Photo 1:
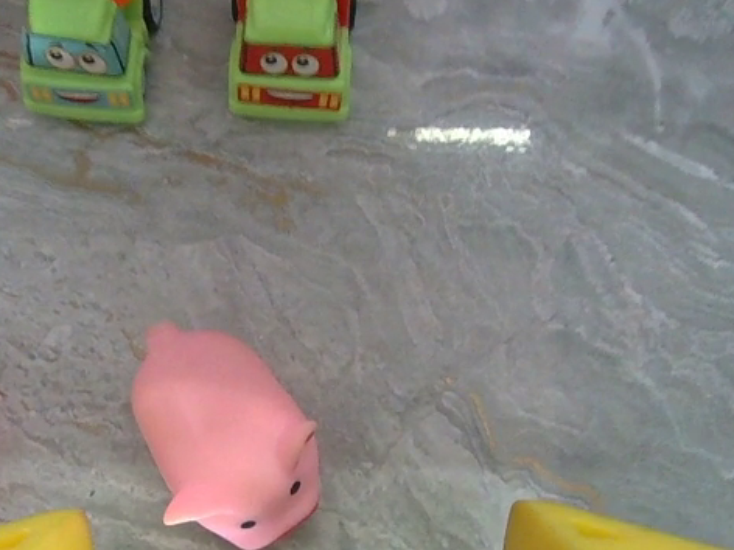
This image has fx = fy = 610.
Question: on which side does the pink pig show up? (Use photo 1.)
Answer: Left

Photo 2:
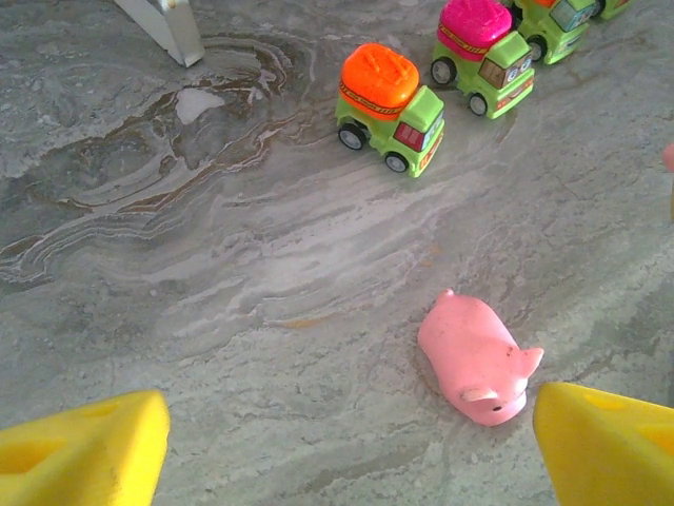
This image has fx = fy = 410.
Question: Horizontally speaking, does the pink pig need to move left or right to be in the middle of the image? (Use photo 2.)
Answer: Left

